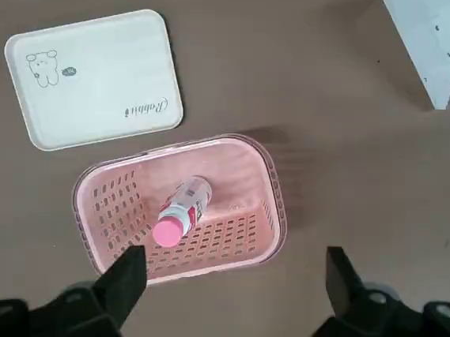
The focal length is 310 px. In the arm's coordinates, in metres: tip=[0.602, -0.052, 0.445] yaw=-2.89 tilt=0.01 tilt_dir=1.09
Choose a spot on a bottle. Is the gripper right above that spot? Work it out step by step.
Bottle: at (179, 214)
Spot straight below the gripper: (256, 146)
Error right in the picture ≈ -0.105 m
Error up in the picture ≈ -0.074 m
Picture right, in the arm's axes = (cos(yaw), sin(yaw)) = (cos(-2.89), sin(-2.89)) = (-0.969, -0.249)
Picture up, in the arm's axes = (-sin(yaw), cos(yaw)) = (0.249, -0.969)
Move = error right * picture right + error up * picture up = -0.105 * (-0.969, -0.249) + (-0.074) * (0.249, -0.969) = (0.083, 0.098) m
Target = tip + move = (0.602, -0.052) + (0.083, 0.098) = (0.685, 0.046) m
Length of the move = sqrt(0.083^2 + 0.098^2) = 0.128 m
Lined up (within 0.02 m)? 0.128 >= 0.02, so no
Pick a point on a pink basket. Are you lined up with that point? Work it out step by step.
Pink basket: at (120, 195)
Spot straight below the gripper: (256, 146)
Error right in the picture ≈ -0.239 m
Error up in the picture ≈ -0.077 m
Picture right, in the arm's axes = (cos(yaw), sin(yaw)) = (cos(-2.89), sin(-2.89)) = (-0.969, -0.249)
Picture up, in the arm's axes = (-sin(yaw), cos(yaw)) = (0.249, -0.969)
Move = error right * picture right + error up * picture up = -0.239 * (-0.969, -0.249) + (-0.077) * (0.249, -0.969) = (0.212, 0.134) m
Target = tip + move = (0.602, -0.052) + (0.212, 0.134) = (0.814, 0.082) m
Length of the move = sqrt(0.212^2 + 0.134^2) = 0.251 m
Lined up (within 0.02 m)? 0.251 >= 0.02, so no
